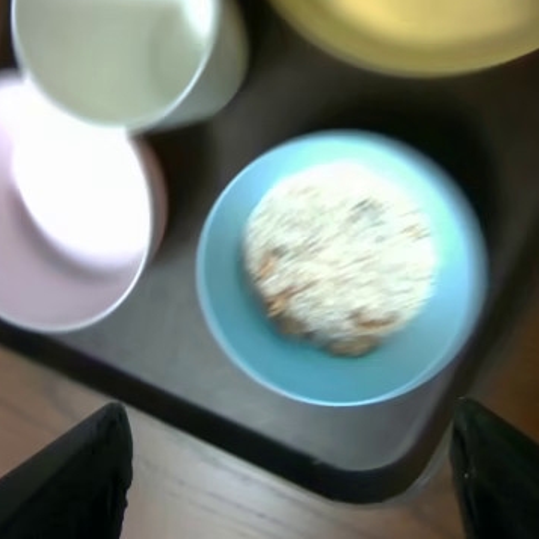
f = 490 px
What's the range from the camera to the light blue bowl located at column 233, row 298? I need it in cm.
Depth: 24.2 centimeters.
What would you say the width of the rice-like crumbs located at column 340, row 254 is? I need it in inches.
About 3.8 inches across.
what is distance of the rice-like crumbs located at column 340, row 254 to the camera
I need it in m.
Roughly 0.249 meters from the viewpoint.
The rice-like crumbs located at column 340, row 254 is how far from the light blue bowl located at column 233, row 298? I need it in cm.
The distance is about 5.8 centimeters.
